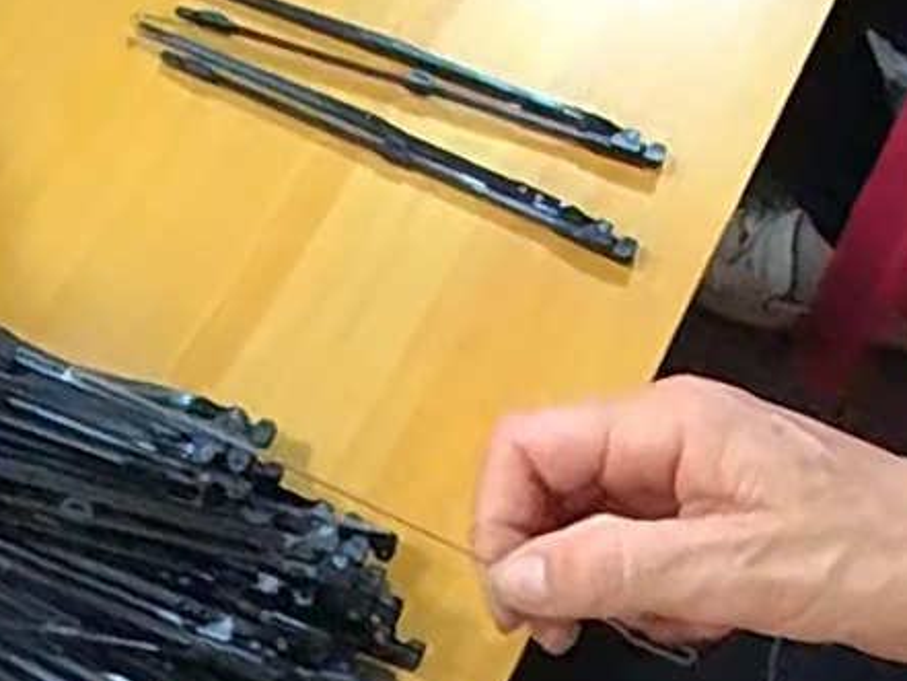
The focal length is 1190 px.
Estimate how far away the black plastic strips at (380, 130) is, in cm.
40.4
